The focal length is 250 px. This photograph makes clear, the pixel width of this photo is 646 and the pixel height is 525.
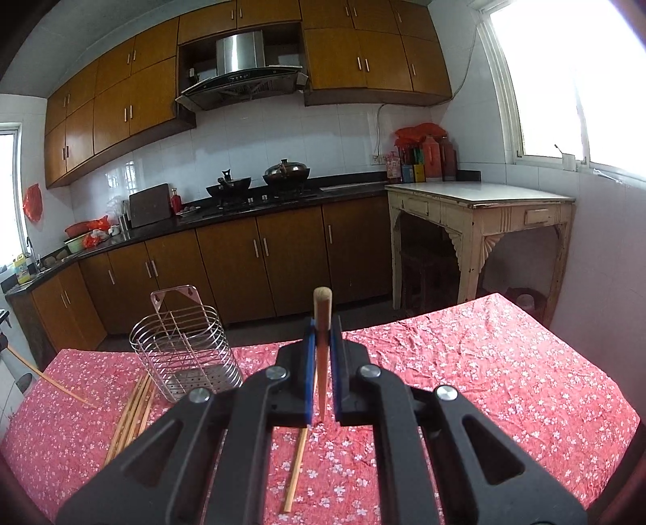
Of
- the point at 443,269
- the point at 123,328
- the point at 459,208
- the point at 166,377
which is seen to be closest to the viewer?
the point at 166,377

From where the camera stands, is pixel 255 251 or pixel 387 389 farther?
pixel 255 251

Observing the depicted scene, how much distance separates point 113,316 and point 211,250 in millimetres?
1096

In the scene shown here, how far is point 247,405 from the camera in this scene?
0.200 feet

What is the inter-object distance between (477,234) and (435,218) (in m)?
0.233

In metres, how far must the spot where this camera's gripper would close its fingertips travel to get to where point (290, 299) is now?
1.474

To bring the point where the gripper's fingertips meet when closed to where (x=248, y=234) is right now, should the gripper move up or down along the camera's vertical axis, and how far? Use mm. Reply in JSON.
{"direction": "up", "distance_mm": 206}

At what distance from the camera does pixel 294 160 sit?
71.50 inches

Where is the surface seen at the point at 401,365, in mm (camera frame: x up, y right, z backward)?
(-164, 127, -361)

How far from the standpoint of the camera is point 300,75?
50.72 inches

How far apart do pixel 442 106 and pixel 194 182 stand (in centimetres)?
216.9

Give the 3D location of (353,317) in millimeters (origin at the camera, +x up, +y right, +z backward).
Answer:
(-350, 206, -1582)

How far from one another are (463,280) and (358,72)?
58.24 inches

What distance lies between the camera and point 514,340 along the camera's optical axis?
34.5 cm

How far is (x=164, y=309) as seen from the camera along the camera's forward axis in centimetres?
145.0

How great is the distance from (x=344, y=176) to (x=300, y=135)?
1.601 feet

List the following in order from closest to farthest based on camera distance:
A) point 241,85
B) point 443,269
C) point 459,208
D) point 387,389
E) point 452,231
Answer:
point 387,389
point 459,208
point 452,231
point 443,269
point 241,85

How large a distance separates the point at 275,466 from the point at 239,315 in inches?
56.55

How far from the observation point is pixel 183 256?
1.356 metres

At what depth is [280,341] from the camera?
4.700 feet

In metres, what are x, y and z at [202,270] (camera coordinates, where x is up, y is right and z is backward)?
(-0.043, -0.742, -1.409)

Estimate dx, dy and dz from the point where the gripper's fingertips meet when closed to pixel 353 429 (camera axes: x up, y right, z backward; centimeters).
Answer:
(-17.5, 3.9, -13.4)

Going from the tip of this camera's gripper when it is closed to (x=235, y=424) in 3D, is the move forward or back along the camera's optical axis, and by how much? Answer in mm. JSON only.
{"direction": "back", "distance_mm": 77}

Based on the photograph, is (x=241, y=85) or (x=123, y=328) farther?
(x=123, y=328)

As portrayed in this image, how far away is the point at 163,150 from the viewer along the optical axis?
1.600m

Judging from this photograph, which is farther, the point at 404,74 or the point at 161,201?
the point at 161,201

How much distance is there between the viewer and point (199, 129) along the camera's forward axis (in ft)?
5.269
